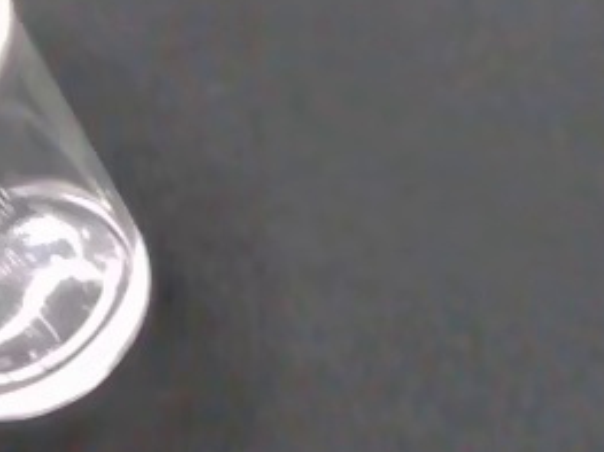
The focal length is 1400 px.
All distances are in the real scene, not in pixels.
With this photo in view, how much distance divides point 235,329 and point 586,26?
0.394ft

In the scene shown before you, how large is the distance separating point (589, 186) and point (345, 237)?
5.9 centimetres

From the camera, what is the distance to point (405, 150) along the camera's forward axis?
1.152 feet

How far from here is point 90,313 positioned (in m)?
0.319

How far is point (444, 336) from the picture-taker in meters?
0.320

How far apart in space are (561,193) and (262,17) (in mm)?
103

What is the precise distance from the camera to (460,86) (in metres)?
0.358

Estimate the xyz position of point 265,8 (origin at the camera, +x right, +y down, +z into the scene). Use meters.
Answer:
(-0.010, -0.061, 0.389)

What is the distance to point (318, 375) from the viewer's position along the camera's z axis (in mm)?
321

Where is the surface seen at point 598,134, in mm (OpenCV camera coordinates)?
(72, -22, 341)

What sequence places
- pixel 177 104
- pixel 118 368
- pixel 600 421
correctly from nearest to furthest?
pixel 600 421 → pixel 118 368 → pixel 177 104

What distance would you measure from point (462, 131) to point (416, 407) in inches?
2.97

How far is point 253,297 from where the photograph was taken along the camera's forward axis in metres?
0.337

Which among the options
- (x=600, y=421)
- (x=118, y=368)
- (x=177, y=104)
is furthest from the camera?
(x=177, y=104)

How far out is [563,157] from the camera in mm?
339

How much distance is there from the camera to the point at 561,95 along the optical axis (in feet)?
1.148

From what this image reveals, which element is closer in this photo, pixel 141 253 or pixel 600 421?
pixel 600 421

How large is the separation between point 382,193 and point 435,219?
0.051ft

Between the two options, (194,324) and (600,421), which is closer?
(600,421)

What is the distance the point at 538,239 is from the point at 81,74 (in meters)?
0.140

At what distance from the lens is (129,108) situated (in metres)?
0.379

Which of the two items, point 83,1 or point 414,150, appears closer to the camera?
point 414,150

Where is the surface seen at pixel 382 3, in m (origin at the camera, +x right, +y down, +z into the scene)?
(0.022, -0.061, 0.380)
